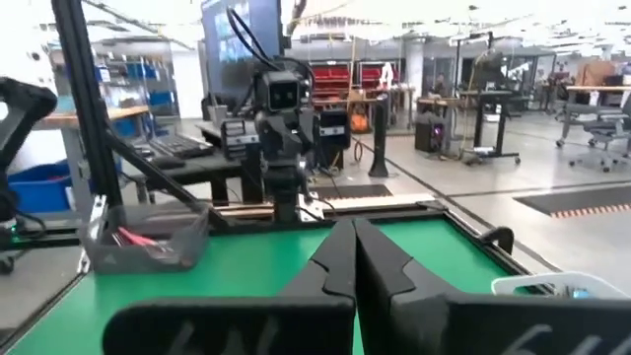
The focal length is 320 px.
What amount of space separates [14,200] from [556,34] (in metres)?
6.12

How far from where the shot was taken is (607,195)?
3149 mm

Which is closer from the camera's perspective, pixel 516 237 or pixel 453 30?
pixel 516 237

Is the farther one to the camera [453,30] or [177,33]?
[453,30]

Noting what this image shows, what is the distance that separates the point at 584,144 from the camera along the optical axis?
4.77m

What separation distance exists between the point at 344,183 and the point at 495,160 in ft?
7.66

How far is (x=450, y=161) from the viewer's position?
4.49m

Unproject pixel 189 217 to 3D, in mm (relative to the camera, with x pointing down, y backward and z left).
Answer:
(78, -664, 271)

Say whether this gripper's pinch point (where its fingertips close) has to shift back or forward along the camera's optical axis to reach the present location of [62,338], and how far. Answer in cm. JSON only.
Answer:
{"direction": "forward", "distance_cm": 30.6}

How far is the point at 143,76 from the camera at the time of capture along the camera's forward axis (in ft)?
13.24

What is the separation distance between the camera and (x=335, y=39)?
4652 millimetres

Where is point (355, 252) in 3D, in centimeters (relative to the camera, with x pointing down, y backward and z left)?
(1.9, -8.2, -0.9)

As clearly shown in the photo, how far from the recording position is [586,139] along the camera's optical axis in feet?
15.68

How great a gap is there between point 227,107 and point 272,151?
111.2cm

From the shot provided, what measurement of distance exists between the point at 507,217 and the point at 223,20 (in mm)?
2626

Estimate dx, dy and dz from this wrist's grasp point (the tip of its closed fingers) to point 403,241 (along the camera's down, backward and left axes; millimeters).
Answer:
(105, -541, -158)

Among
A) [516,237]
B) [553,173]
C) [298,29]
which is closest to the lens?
[516,237]

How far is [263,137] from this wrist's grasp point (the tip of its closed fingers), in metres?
0.35

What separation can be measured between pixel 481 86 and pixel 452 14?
46.65 inches

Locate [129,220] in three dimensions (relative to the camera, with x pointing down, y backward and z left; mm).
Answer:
(84, -659, 395)

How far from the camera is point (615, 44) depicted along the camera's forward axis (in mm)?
4609

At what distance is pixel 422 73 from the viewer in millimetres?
4864

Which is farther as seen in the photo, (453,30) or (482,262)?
(453,30)

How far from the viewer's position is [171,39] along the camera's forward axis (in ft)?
13.38

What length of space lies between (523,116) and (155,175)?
6045 millimetres

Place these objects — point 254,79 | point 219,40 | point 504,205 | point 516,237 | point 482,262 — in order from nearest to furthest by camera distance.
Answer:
point 254,79 → point 482,262 → point 219,40 → point 516,237 → point 504,205

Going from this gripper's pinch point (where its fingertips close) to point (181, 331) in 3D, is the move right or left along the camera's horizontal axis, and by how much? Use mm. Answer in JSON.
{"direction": "left", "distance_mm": 26}
